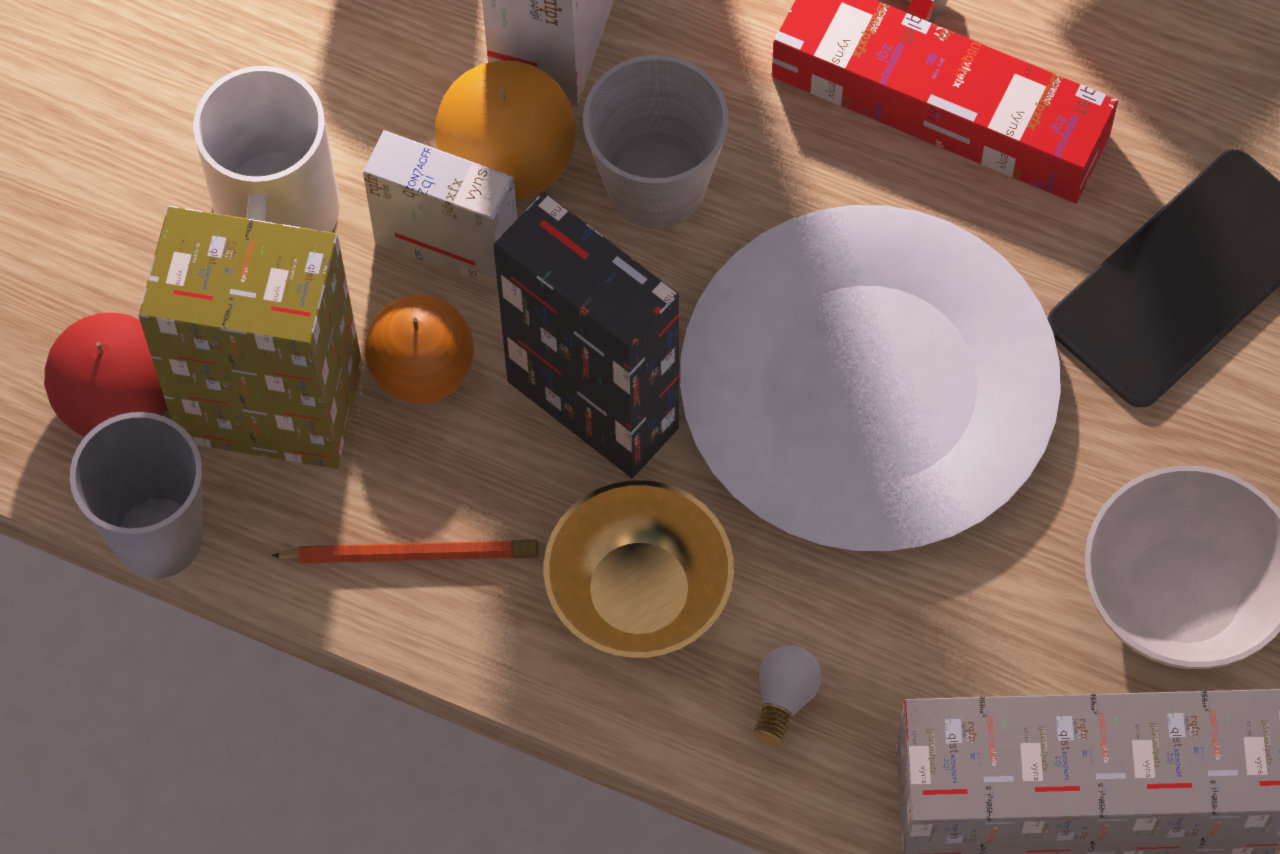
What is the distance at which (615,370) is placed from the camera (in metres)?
1.86

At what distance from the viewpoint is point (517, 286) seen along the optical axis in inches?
73.50

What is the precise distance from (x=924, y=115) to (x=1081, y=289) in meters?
0.13

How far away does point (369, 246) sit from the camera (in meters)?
2.04

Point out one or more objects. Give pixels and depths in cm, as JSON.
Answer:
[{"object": "phone", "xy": [1177, 281], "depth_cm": 201.3}, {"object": "bulb", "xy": [785, 690], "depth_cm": 189.7}]

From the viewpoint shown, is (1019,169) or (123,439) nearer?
(123,439)

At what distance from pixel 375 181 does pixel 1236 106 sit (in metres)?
0.50

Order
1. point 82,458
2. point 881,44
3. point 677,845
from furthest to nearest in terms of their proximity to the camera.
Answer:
point 677,845 → point 881,44 → point 82,458

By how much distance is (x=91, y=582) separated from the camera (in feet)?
8.95

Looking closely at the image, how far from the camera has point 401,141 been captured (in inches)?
77.28

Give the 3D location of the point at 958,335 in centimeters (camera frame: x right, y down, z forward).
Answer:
(17.7, -5.1, 200.5)

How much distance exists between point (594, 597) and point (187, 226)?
11.73 inches

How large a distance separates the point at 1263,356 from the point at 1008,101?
0.20 m

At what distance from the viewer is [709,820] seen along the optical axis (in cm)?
191.0

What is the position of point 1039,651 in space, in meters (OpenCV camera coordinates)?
(0.214, 0.120, 1.935)

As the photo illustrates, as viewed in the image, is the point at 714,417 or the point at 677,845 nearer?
the point at 714,417

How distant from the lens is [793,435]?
6.503 feet

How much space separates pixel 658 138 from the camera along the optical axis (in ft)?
6.73
